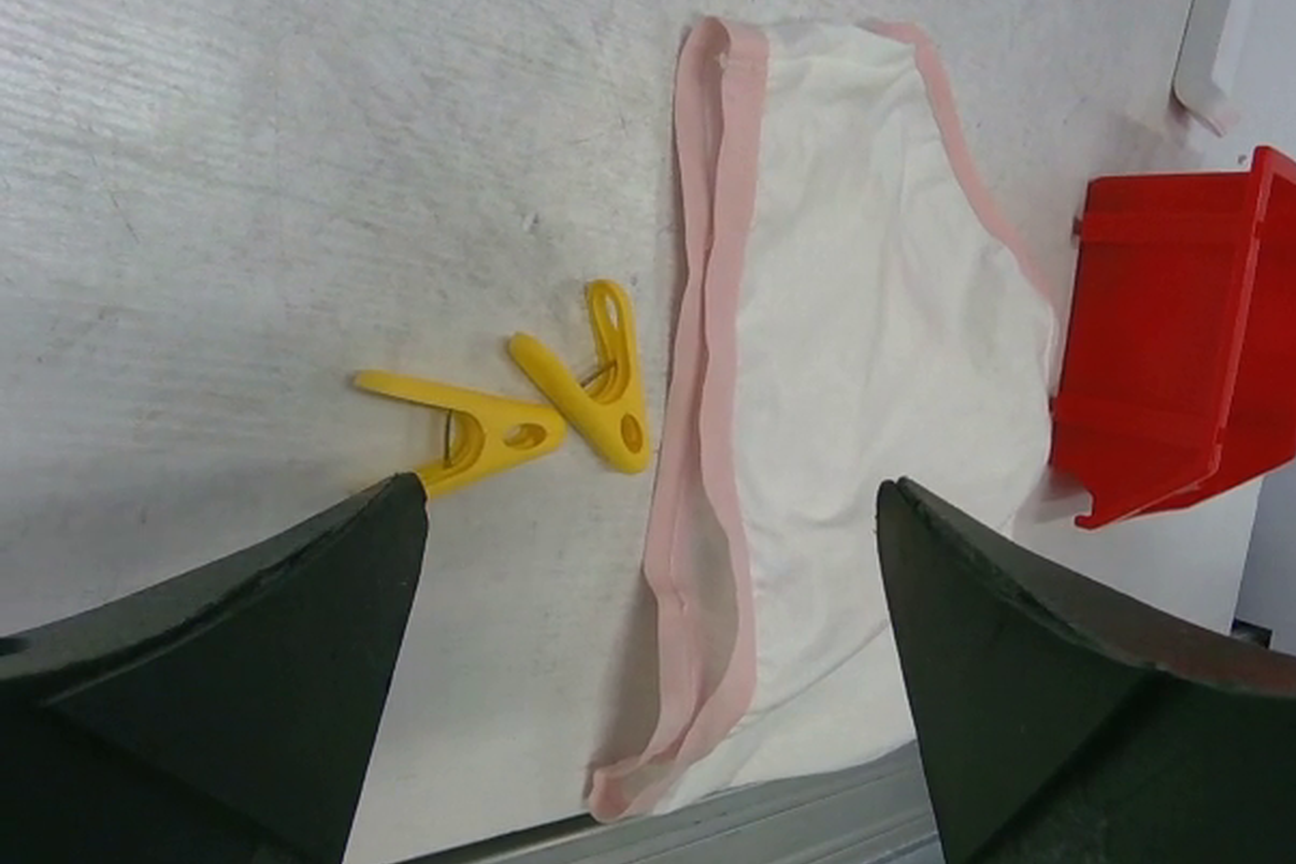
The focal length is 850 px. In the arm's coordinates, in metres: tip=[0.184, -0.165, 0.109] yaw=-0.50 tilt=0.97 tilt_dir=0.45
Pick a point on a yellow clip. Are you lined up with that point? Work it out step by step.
Yellow clip: pixel (504, 430)
Where the gripper would land if it went straight down: (443, 422)
Gap right in the picture ≈ 0.013 m
Gap up in the picture ≈ -0.002 m
Picture right, in the arm's axes = (cos(yaw), sin(yaw)) = (cos(-0.50), sin(-0.50)) = (0.878, -0.479)
Picture up, in the arm's axes = (-sin(yaw), cos(yaw)) = (0.479, 0.878)
Move = gap right × picture right + gap up × picture up = 0.013 × (0.878, -0.479) + (-0.002) × (0.479, 0.878) = (0.010, -0.008) m
Target = tip + move = (0.184, -0.165) + (0.010, -0.008) = (0.194, -0.173) m
Length of the move = √(0.010² + (-0.008)²) = 0.013 m
Lined up (within 0.02 m)? 0.013 < 0.02, so yes
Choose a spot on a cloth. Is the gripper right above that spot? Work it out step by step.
Cloth: pixel (867, 338)
Where the gripper would land if it went straight down: (443, 422)
Gap right in the picture ≈ 0.171 m
Gap up in the picture ≈ 0.014 m
Picture right, in the arm's axes = (cos(yaw), sin(yaw)) = (cos(-0.50), sin(-0.50)) = (0.878, -0.479)
Picture up, in the arm's axes = (-sin(yaw), cos(yaw)) = (0.479, 0.878)
Move = gap right × picture right + gap up × picture up = 0.171 × (0.878, -0.479) + 0.014 × (0.479, 0.878) = (0.157, -0.070) m
Target = tip + move = (0.184, -0.165) + (0.157, -0.070) = (0.341, -0.235) m
Length of the move = √(0.157² + (-0.070)²) = 0.172 m
Lined up (within 0.02 m)? 0.172 ≥ 0.02, so no
